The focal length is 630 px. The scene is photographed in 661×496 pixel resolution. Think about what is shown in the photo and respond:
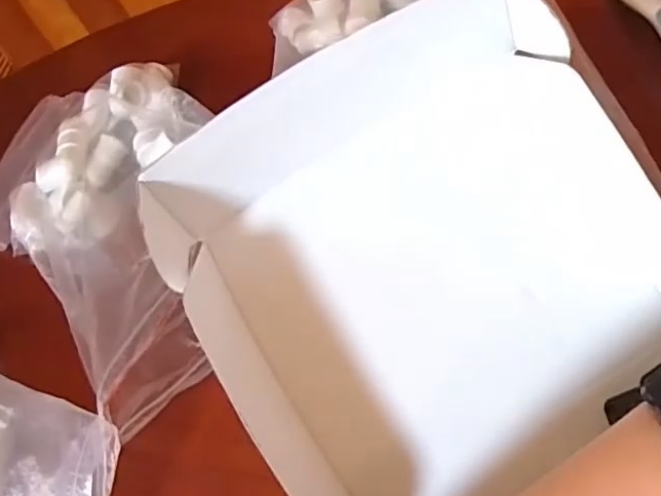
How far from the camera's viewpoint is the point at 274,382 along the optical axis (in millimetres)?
268

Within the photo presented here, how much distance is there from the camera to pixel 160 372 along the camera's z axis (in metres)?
0.42

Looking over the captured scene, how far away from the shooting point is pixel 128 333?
380mm

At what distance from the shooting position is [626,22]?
431mm

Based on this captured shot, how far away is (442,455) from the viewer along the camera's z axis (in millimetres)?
255
